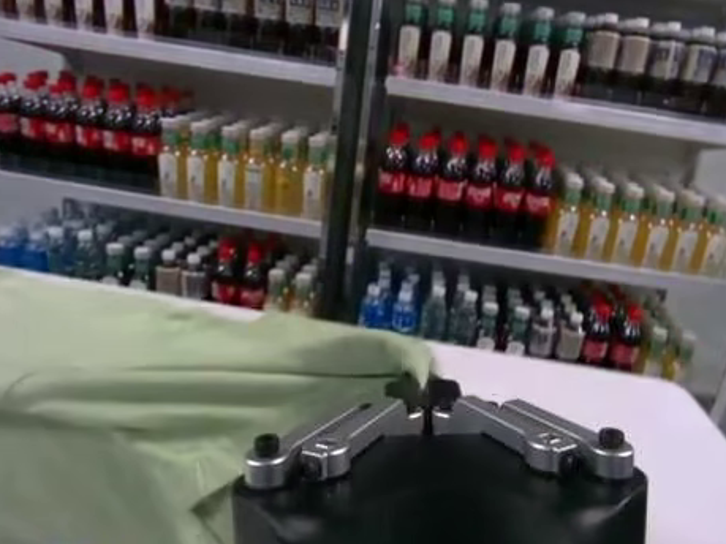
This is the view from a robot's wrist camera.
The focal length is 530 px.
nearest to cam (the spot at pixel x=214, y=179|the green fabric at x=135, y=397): the green fabric at x=135, y=397
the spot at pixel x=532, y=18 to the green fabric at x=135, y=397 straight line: 114 cm
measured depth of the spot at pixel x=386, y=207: 128 cm
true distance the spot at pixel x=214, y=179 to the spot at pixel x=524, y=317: 84 cm
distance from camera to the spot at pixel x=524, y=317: 127 cm
